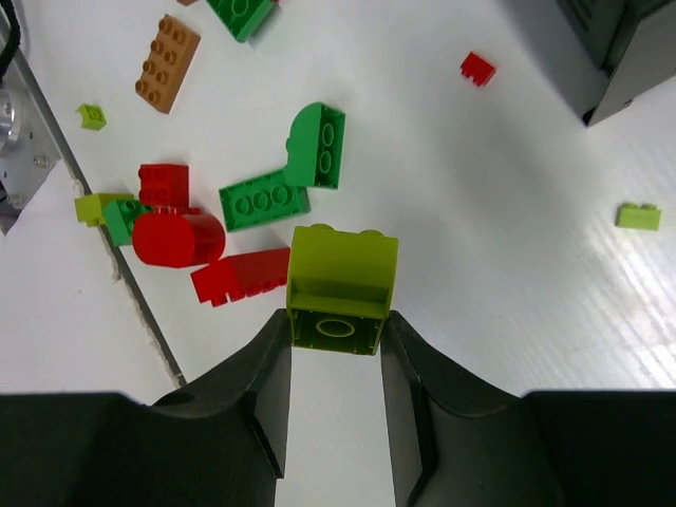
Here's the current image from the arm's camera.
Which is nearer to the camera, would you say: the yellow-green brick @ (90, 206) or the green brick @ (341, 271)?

Should be the green brick.

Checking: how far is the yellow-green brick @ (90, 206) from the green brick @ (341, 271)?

About 28.9 centimetres, straight-line.

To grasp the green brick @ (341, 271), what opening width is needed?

About 3.1 centimetres across.

